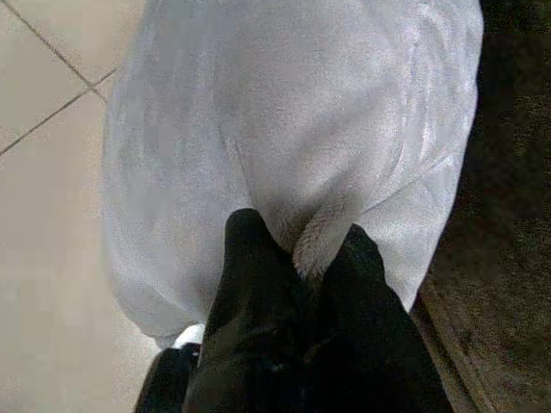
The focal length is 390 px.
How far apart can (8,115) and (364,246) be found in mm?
527

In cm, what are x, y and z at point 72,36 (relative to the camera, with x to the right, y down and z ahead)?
(-26.2, -22.1, 49.3)

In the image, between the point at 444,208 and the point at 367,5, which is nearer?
the point at 367,5

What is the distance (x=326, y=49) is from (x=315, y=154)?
0.094 ft

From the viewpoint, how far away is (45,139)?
45.9 centimetres

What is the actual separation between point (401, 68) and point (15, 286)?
1.527 feet

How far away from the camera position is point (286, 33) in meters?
0.095

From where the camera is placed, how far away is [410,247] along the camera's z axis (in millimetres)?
110

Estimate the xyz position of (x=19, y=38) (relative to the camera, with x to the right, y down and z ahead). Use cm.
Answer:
(-32.5, -21.3, 48.3)

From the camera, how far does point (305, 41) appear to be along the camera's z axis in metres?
0.092

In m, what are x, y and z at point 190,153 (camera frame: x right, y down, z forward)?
(-0.028, -0.018, 0.130)

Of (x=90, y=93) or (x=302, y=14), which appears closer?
(x=302, y=14)

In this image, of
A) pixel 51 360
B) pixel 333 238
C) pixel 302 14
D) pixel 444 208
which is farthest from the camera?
pixel 51 360

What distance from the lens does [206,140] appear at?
0.118 m

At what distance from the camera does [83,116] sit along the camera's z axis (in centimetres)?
47.2

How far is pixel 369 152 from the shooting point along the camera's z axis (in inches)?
3.12

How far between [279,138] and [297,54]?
0.073 feet

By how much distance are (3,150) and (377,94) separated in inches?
19.71

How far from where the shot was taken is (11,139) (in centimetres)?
45.3

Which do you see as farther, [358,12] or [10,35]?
[10,35]

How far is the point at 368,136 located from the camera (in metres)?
0.081

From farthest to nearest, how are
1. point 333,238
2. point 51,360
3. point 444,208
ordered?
point 51,360
point 444,208
point 333,238
